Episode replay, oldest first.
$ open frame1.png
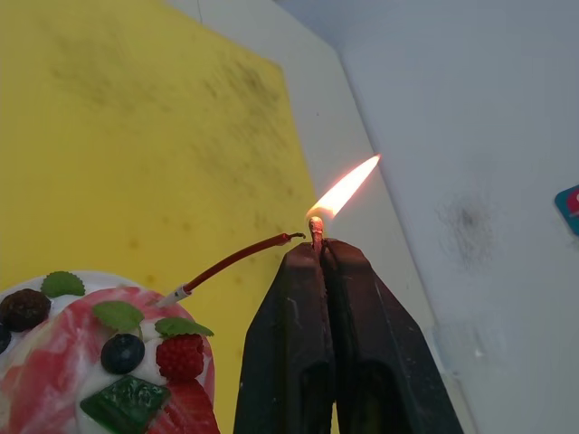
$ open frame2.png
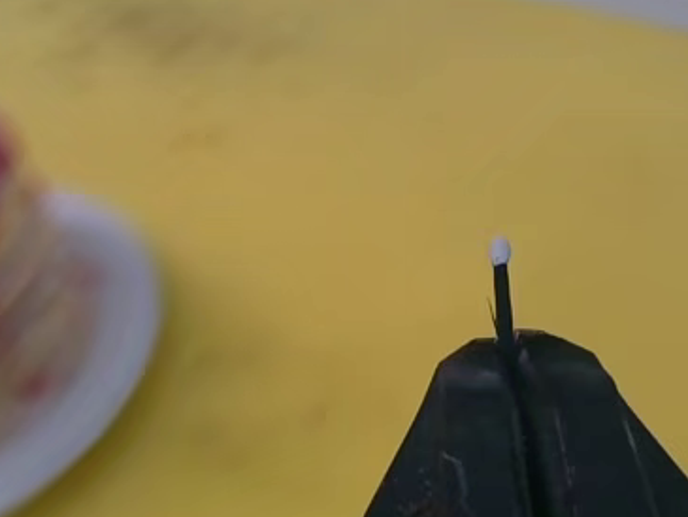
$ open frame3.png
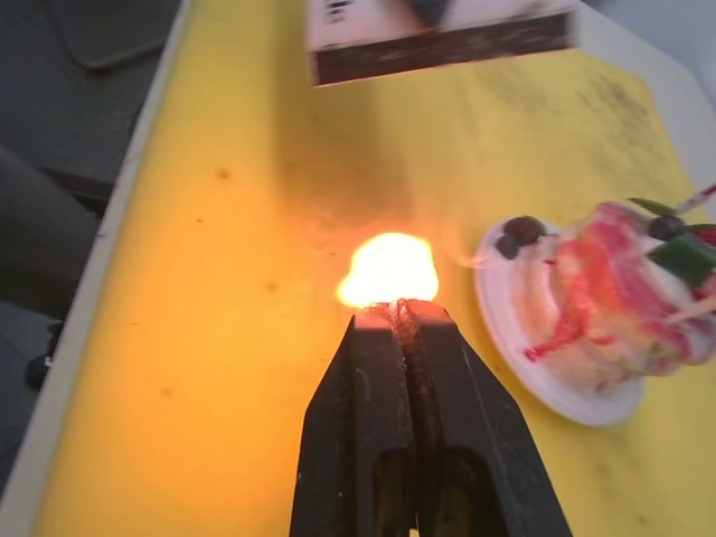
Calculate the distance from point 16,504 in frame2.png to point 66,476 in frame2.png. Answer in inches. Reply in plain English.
approx 0.5 inches
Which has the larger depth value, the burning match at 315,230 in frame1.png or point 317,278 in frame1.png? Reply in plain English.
The burning match at 315,230 in frame1.png is further away.
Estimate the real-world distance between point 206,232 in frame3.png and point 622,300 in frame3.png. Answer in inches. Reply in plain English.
Around 6.9 inches.
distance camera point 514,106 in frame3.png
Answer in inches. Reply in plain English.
Looks like 14.0 inches.
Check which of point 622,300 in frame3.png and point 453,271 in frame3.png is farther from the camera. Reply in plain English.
That's point 453,271 in frame3.png.
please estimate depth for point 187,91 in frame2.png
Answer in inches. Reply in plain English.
The camera is 12.1 inches from point 187,91 in frame2.png.
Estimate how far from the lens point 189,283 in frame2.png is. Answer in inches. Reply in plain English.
Close to 9.1 inches.
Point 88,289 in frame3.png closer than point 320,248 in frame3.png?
Yep
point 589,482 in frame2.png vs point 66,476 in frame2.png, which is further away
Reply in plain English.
Point 66,476 in frame2.png is further.
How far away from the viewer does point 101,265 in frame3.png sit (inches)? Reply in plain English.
6.3 inches from the camera.
